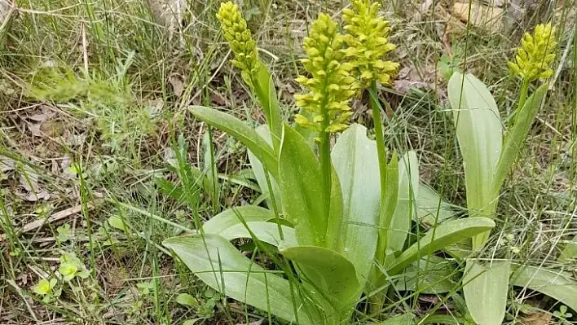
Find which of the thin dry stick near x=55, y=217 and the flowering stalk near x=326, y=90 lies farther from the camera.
thin dry stick

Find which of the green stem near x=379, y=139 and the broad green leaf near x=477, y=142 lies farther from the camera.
broad green leaf

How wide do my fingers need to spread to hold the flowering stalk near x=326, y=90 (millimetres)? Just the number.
40

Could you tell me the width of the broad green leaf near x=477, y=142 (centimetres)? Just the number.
4

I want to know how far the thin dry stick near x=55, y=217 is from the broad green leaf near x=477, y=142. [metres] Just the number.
0.41

